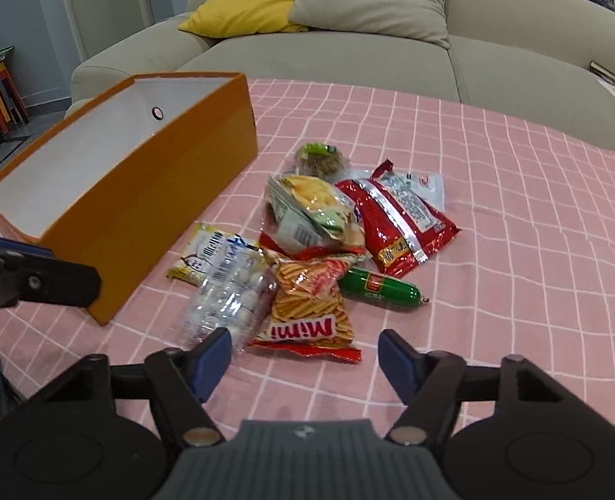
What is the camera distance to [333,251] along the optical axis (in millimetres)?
264

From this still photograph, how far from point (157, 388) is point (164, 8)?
10.575ft

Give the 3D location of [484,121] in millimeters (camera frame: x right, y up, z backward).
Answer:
(286, 207, -492)

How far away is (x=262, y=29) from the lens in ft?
2.918

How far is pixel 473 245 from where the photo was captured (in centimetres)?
32.1

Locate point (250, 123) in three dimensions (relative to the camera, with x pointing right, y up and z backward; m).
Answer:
(-0.071, 0.158, -0.415)

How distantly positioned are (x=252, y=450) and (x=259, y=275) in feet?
0.767

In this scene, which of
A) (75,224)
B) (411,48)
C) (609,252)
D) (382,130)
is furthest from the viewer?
(411,48)

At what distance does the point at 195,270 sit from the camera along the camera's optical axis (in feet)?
1.005

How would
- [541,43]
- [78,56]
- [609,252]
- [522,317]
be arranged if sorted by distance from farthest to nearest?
1. [78,56]
2. [541,43]
3. [609,252]
4. [522,317]

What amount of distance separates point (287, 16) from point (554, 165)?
0.821m

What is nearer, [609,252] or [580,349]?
[580,349]

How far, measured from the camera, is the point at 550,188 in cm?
37.7

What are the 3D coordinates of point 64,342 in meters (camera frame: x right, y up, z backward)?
(-0.237, -0.090, -0.276)

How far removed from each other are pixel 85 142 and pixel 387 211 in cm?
41.1

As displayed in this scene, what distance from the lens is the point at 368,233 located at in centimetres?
32.2

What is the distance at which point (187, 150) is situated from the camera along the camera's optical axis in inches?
12.99

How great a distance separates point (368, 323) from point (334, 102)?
0.402 meters

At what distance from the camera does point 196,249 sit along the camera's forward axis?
12.56 inches

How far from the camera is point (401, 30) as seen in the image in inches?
31.42

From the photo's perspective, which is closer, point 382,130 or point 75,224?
point 75,224

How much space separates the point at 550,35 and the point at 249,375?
1.347m

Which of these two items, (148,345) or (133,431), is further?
(148,345)
